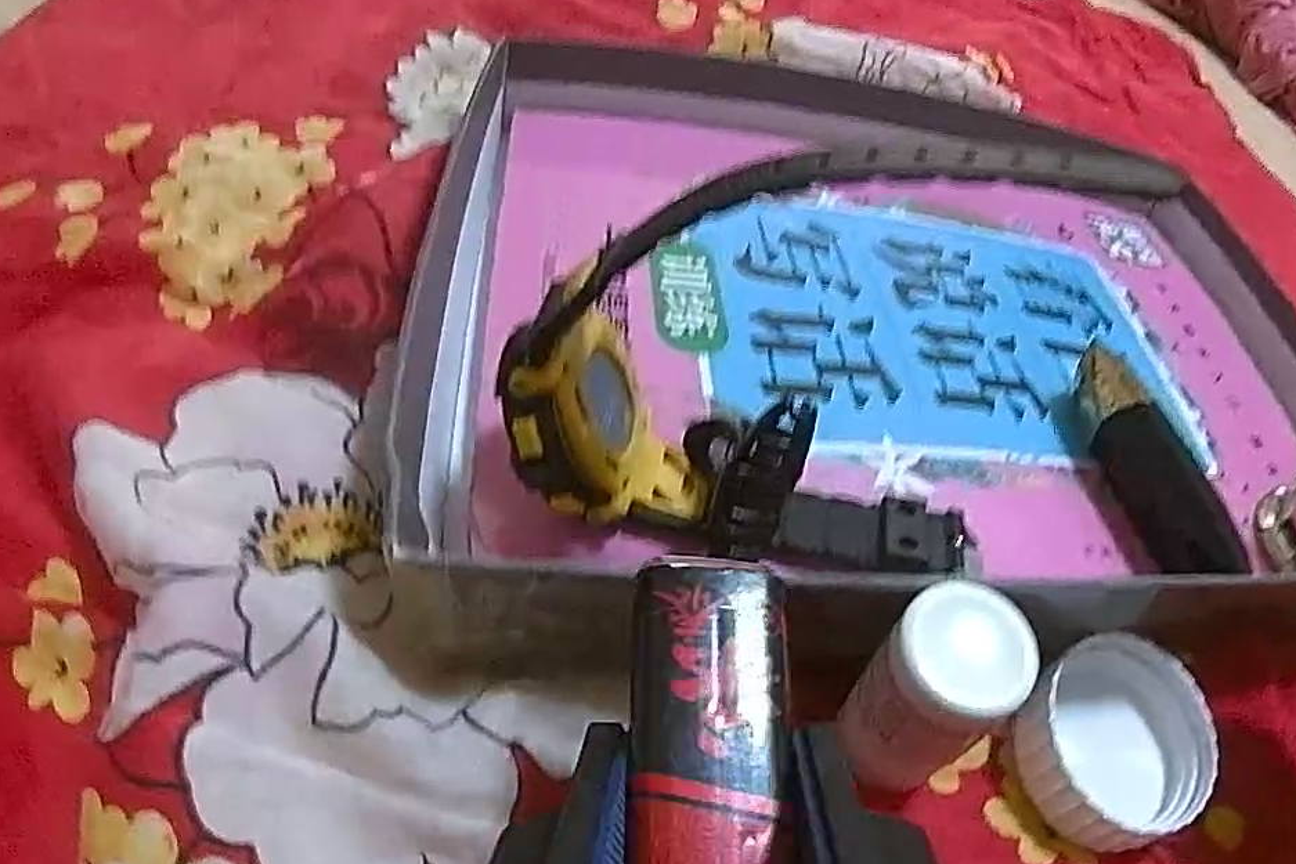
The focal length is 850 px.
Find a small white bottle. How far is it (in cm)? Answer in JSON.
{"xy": [939, 676], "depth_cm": 14.0}
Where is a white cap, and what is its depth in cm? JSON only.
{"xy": [1115, 751], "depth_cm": 17.1}
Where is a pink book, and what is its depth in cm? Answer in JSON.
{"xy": [935, 310], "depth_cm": 25.6}
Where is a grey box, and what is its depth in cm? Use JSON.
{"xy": [437, 336], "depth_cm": 18.6}
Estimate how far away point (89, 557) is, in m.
0.148
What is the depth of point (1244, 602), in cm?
18.2
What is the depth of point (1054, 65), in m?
0.476
